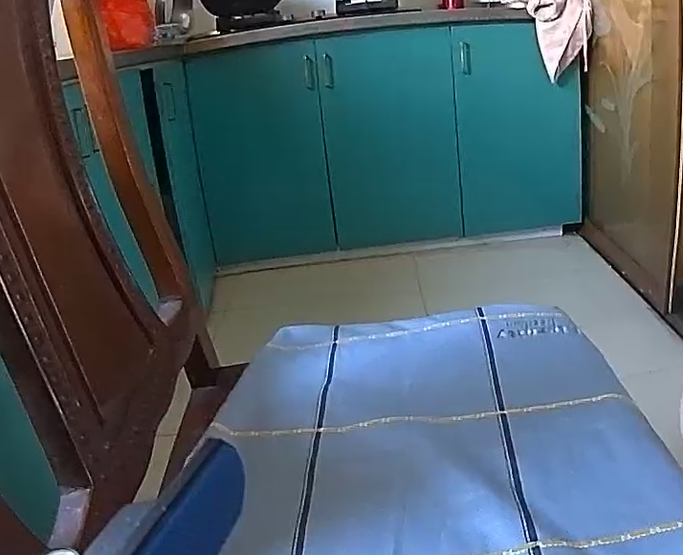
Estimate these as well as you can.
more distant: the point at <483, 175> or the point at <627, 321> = point at <483, 175>
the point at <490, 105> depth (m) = 1.75
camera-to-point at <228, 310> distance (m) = 1.76
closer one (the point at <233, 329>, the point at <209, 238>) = point at <233, 329>
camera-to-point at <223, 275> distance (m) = 2.00
